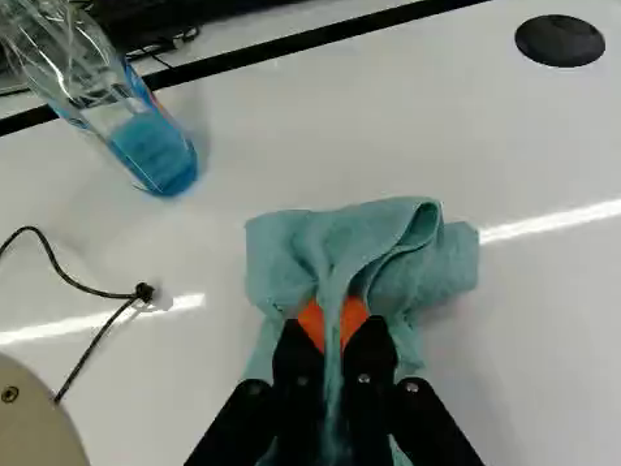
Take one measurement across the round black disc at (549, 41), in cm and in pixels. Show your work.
True size ≈ 9.3 cm
Edges: (514, 41), (604, 41)
Apparent size = 604 − 514 = 90 px
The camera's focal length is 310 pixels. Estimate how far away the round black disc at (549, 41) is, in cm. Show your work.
Depth = focal length × true size ÷ apparent size = 310 × 9.3 ÷ 90 = 32.0 cm
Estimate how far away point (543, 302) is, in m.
0.226
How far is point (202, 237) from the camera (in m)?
0.287
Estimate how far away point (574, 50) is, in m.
0.323
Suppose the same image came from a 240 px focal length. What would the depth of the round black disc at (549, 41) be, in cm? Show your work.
Depth = focal length × true size ÷ apparent size = 240 × 9.3 ÷ 90 = 24.8 cm
